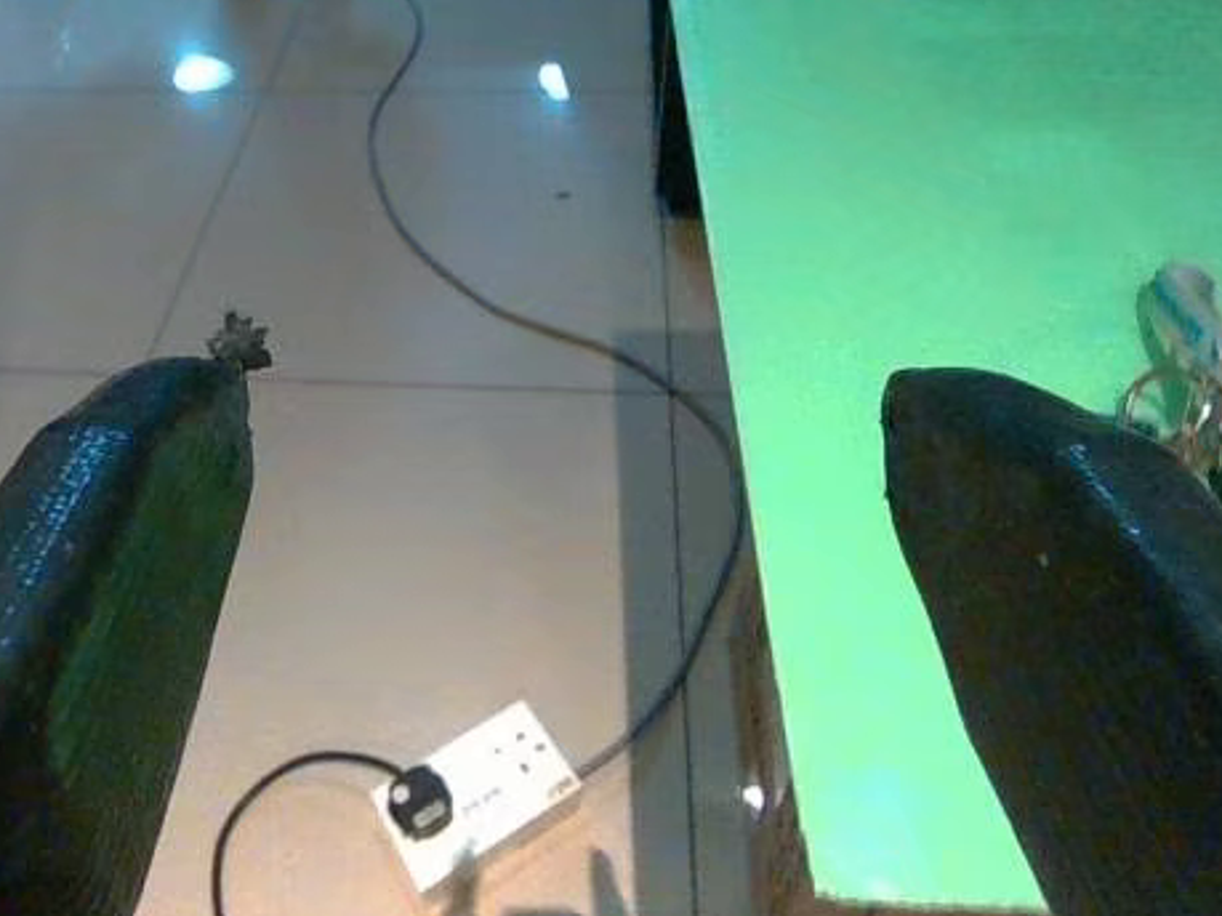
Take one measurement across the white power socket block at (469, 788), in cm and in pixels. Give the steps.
Actual size ≈ 8.0 cm
Opposite edges: (443, 746), (505, 845)
Size in pixels = √((505 − 443)² + (845 − 746)²) = 117 px
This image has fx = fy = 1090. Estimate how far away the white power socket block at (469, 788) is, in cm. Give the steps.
Depth = focal length × actual size / size in pixels = 1090 × 8.0 / 117 = 74.5 cm
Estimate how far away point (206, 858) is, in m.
0.75
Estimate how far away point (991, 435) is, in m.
0.08
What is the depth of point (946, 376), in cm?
9.5
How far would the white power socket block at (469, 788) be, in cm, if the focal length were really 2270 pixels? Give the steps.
Depth = focal length × actual size / size in pixels = 2270 × 8.0 / 117 = 155.2 cm
